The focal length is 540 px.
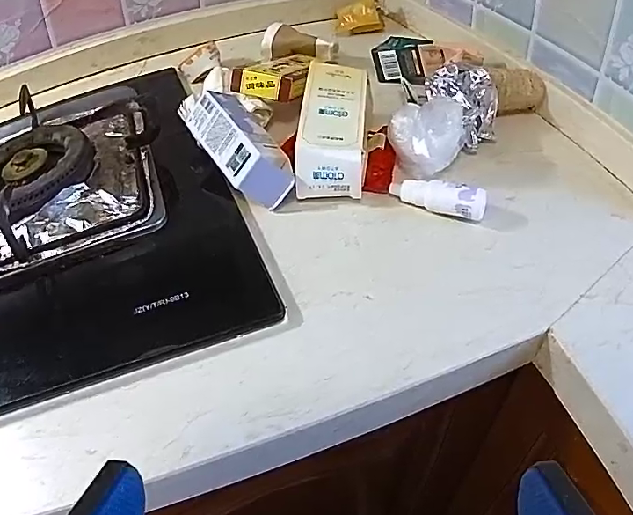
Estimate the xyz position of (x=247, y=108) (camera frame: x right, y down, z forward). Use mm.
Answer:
(-60, -130, 457)

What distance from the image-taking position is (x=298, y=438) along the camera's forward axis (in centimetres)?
28.2

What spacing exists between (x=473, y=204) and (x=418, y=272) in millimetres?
68

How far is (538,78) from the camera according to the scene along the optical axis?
0.483 meters

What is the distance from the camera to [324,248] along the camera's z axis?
371 mm

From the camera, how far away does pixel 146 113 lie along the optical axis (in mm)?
501

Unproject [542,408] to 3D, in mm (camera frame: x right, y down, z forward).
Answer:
(167, 108, 362)

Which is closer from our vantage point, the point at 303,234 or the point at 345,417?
the point at 345,417

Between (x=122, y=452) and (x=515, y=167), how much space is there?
0.373 metres

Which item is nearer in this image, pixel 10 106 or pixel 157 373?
pixel 157 373

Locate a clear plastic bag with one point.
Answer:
[422,134]

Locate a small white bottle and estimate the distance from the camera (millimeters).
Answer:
[440,198], 382 millimeters

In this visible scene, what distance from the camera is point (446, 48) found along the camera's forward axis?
49.4 cm

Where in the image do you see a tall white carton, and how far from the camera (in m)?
(329, 129), 0.399 m

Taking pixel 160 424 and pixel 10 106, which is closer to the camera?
pixel 160 424

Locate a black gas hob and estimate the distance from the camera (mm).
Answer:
(44, 257), 356 mm

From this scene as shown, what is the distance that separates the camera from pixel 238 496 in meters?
0.362

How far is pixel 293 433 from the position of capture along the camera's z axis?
0.911 ft

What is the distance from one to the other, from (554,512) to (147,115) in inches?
19.43

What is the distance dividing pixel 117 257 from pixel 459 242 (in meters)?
0.240

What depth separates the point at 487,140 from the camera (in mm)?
470

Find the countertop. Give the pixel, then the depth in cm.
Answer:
[414,300], 33.6 cm
